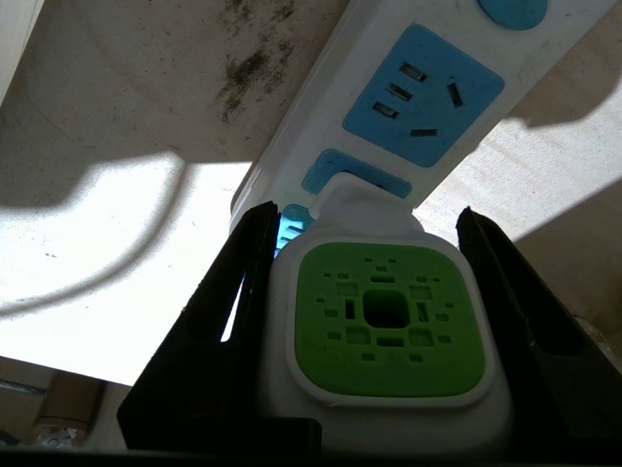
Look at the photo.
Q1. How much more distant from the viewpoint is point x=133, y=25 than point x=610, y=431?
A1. 0.067m

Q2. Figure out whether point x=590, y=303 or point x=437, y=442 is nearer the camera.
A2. point x=437, y=442

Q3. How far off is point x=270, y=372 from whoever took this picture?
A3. 0.080m

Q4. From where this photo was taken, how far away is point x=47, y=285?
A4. 0.219m

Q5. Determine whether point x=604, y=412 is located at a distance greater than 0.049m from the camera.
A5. yes

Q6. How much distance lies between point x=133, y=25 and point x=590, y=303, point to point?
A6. 0.277m

